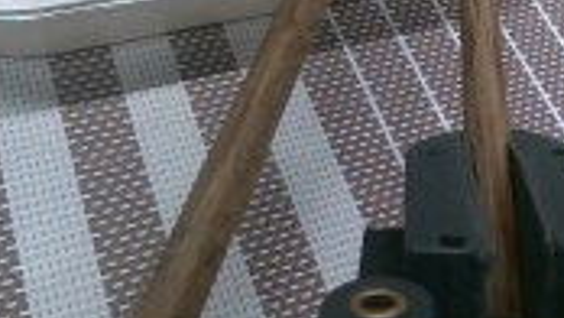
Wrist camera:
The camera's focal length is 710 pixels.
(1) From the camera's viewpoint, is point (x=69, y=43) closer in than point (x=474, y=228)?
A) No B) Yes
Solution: A) No
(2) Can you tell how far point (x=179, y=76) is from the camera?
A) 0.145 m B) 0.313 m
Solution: A) 0.145 m
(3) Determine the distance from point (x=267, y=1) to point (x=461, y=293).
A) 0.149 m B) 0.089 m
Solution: B) 0.089 m
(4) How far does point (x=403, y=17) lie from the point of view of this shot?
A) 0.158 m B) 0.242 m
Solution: A) 0.158 m
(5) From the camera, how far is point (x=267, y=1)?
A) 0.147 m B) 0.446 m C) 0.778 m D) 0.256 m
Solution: A) 0.147 m
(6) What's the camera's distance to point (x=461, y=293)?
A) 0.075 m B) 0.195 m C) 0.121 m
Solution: A) 0.075 m
